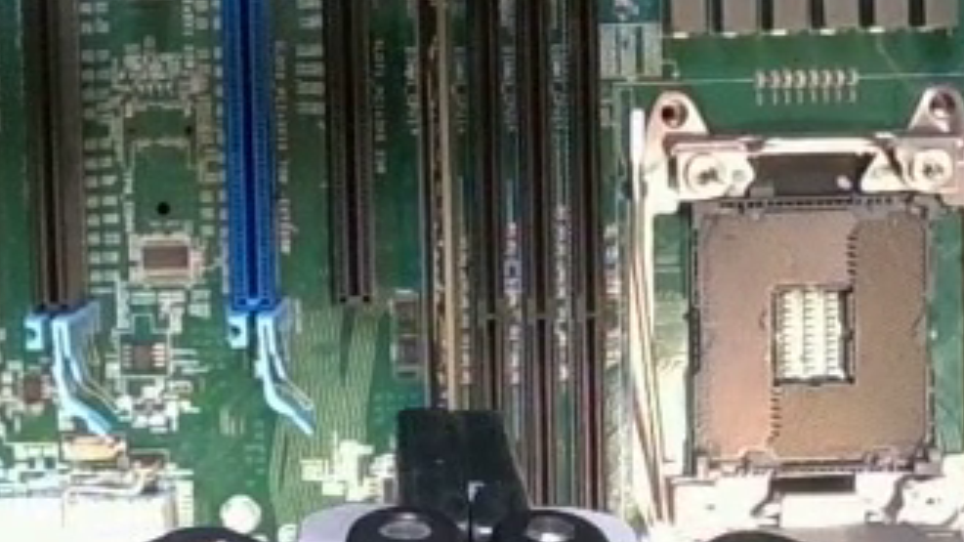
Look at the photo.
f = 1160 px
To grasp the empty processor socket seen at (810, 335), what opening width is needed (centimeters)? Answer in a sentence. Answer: For the empty processor socket seen at (810, 335), the width is 4.9 centimeters.
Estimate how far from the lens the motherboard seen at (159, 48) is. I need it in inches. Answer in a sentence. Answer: The motherboard seen at (159, 48) sits 9.6 inches from the camera.
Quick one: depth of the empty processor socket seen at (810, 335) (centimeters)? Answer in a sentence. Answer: The camera sees the empty processor socket seen at (810, 335) at a depth of 24.2 centimeters.
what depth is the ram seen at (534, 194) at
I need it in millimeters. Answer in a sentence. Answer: The camera is separated from the ram seen at (534, 194) by 238 millimeters.
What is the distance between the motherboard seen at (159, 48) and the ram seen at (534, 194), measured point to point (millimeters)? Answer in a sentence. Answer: Between the motherboard seen at (159, 48) and the ram seen at (534, 194), the distance is 84 millimeters.
